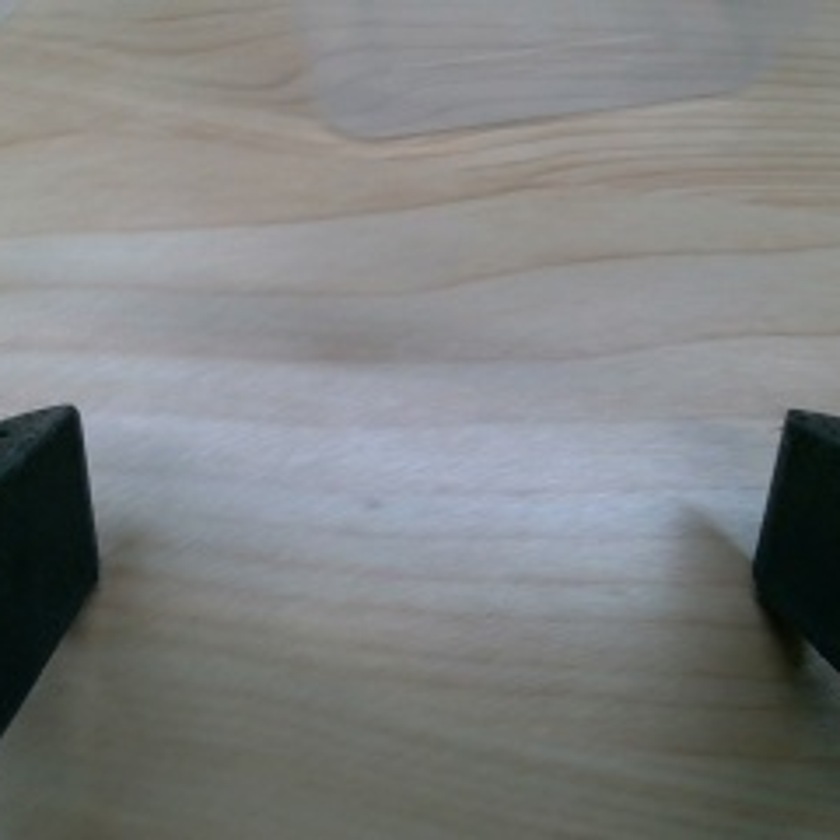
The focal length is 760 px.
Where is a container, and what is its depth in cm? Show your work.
Location: (428, 64)
Opposite edges: (313, 68), (764, 68)
Size in pixels = 764 - 313 = 451 px
True size ~ 8.4 cm
Distance = focal length * true size / size in pixels = 760 * 8.4 / 451 = 14.2 cm
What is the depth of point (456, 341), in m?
0.12
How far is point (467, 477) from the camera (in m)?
0.10
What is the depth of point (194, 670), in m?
0.09
